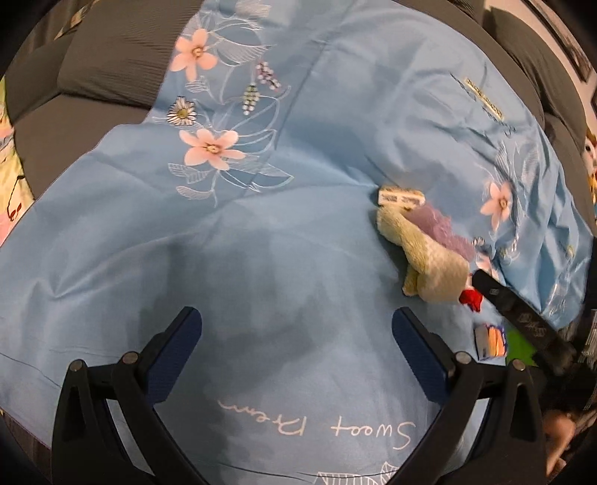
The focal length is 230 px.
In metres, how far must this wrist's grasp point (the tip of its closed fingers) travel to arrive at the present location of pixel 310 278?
0.09

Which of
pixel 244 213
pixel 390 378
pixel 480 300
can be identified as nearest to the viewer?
pixel 390 378

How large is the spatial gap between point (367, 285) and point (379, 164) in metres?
0.20

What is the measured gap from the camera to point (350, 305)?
0.22m

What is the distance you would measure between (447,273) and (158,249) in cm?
29.9

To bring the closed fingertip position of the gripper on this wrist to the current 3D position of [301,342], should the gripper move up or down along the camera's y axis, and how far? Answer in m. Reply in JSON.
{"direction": "down", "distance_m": 0.048}

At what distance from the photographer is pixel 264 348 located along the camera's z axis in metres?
0.17

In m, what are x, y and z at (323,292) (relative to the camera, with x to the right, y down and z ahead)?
(0.024, 0.047, 0.218)

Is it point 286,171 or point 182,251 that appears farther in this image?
point 286,171

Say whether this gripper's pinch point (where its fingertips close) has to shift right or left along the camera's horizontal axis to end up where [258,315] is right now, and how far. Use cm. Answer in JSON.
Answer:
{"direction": "left", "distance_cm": 3.3}

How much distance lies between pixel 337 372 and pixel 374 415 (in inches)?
2.25

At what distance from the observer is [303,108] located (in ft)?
1.02

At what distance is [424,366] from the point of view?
73 millimetres

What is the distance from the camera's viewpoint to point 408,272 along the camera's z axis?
0.26 m

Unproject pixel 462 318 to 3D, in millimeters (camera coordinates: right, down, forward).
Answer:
(236, 107, 256)

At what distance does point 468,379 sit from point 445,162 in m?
0.36

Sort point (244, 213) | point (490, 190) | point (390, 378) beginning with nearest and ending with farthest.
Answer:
point (390, 378)
point (244, 213)
point (490, 190)

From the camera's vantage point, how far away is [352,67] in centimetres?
25.9

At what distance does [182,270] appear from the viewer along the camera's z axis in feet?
0.59

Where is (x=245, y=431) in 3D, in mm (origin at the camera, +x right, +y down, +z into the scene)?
(-39, 135, 120)

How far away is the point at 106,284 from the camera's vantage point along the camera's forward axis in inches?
5.51

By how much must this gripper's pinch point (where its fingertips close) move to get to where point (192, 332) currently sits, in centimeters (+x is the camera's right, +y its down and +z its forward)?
(-5.1, 0.8, -3.6)

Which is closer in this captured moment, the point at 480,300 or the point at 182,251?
the point at 182,251

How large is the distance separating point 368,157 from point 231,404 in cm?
36.2

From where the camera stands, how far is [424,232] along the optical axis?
26.7 cm

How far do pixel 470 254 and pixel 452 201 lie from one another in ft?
0.45
